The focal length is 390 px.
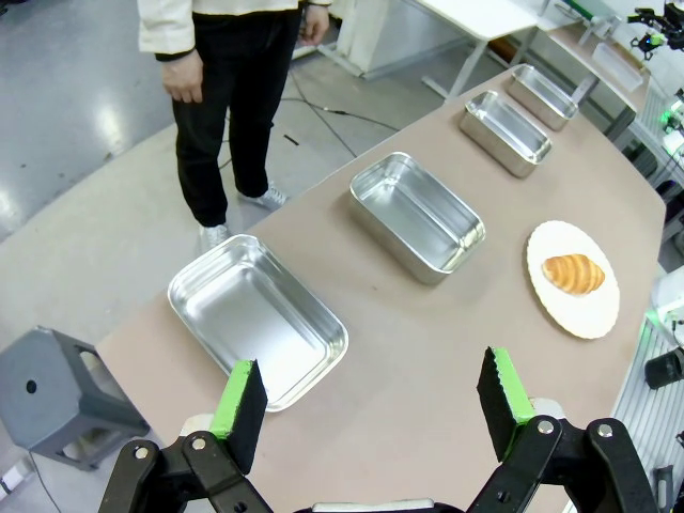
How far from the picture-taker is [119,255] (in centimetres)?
137.1

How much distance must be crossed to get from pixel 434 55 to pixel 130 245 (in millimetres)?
2329

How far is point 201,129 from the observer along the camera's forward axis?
972 mm

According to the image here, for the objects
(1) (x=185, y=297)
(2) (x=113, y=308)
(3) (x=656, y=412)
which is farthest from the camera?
(2) (x=113, y=308)

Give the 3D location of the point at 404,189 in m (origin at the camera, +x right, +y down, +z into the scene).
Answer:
(0.097, -0.113, 0.592)

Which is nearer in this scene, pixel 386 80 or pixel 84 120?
pixel 84 120

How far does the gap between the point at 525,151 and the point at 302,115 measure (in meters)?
1.390

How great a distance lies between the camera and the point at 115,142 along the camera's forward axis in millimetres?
1587

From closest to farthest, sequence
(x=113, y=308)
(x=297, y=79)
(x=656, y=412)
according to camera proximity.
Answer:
(x=656, y=412), (x=113, y=308), (x=297, y=79)

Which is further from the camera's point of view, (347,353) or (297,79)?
(297,79)

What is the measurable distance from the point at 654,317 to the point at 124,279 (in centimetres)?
178.4

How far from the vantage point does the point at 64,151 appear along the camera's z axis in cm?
150.9

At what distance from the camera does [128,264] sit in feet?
4.479

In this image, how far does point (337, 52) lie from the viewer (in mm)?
2161

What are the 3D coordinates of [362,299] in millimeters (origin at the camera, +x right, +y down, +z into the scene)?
(27, 48, 498)

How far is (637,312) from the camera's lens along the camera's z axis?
608 millimetres

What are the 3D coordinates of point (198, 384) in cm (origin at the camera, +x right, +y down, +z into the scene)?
(-16.3, 13.8, 40.5)

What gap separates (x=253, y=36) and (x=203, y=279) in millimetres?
614

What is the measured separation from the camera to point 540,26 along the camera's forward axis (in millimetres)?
1230

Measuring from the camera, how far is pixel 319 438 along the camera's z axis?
405 millimetres

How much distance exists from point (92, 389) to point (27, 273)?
0.839 m

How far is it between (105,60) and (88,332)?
168.8cm

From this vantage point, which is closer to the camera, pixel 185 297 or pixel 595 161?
pixel 185 297
